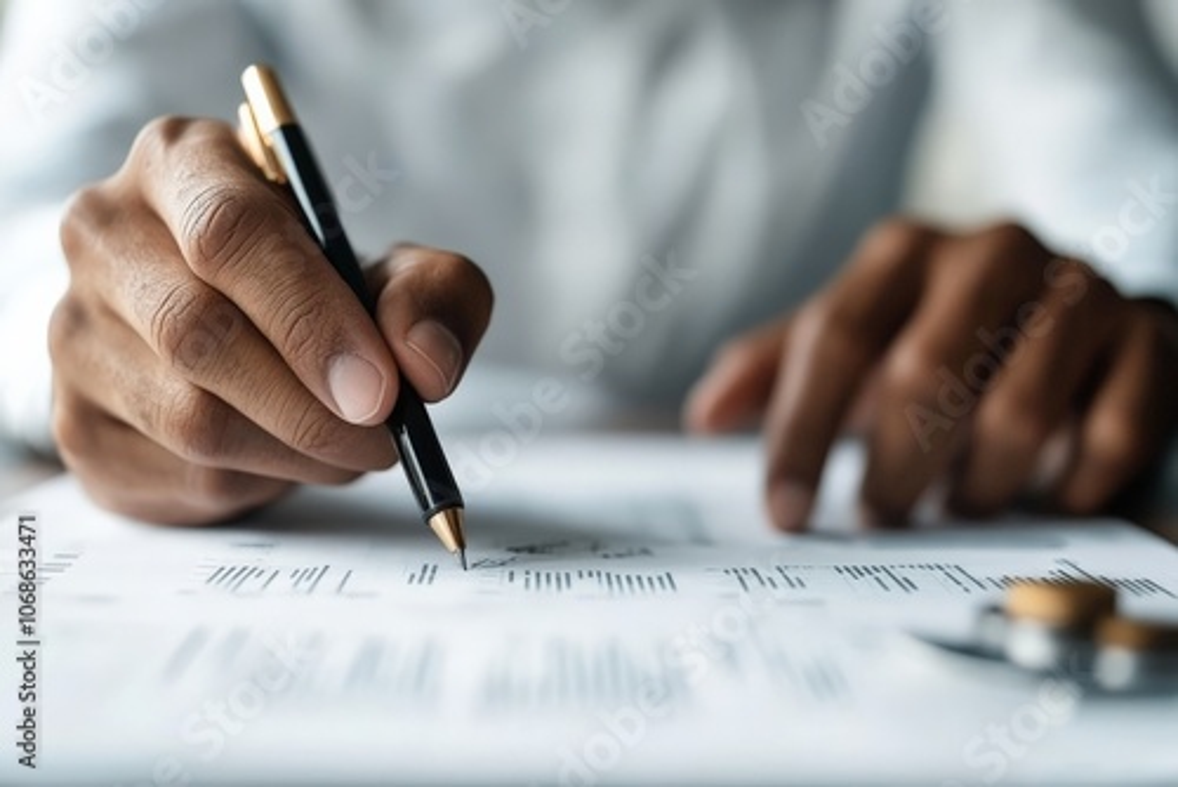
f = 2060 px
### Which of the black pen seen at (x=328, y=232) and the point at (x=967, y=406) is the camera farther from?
The point at (x=967, y=406) lies farther out.

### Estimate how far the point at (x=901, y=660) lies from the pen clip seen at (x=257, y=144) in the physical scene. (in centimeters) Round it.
The distance is about 21 cm.

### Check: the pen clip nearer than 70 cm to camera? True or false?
true

